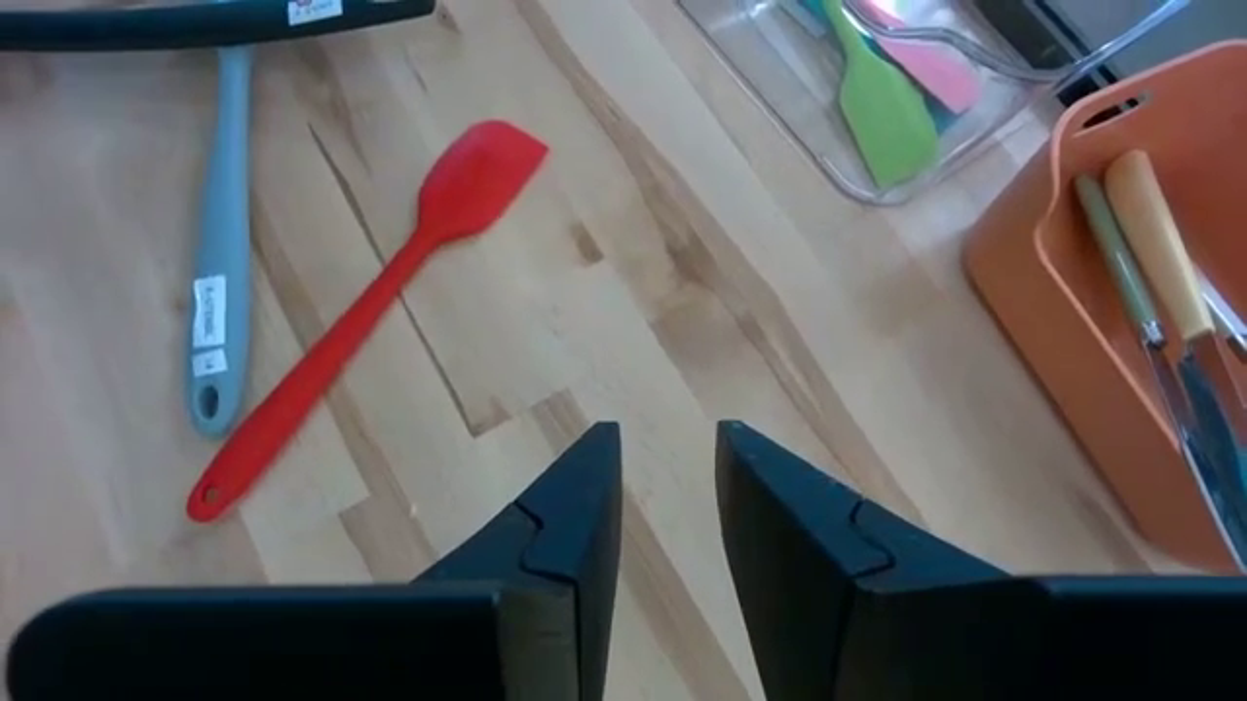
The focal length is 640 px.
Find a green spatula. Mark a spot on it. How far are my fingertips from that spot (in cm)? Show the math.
Where the fingertips would meet: pixel (681, 453), depth ≈ 10.9 cm
Green spatula: pixel (889, 119), depth ≈ 31.2 cm
Forward = object depth - fingertip depth = 31.2 - 10.9 = 20.3 cm
Right of the fingertips ≈ 12.3 cm
Down from the fingertips ≈ -13.0 cm
Straight-line distance = √(forward² + right² + down²) = √(20.3² + 12.3² + (-13.0)²) = 27.1 cm
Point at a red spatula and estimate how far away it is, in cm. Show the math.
Location: (482, 172)
Edge pixels: (197, 520), (518, 128)
Apparent span = √((518 - 197)² + (520 - 128)²) = 507 px
True span ≈ 20.7 cm
Depth = focal length · true span / apparent span = 640 · 20.7 / 507 = 26.1 cm
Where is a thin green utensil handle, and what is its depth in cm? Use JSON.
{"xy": [1133, 289], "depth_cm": 27.7}
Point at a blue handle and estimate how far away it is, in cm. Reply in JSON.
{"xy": [223, 263], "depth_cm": 24.9}
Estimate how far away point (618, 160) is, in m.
0.302
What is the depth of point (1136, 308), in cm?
27.2
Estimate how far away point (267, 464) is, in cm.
24.0
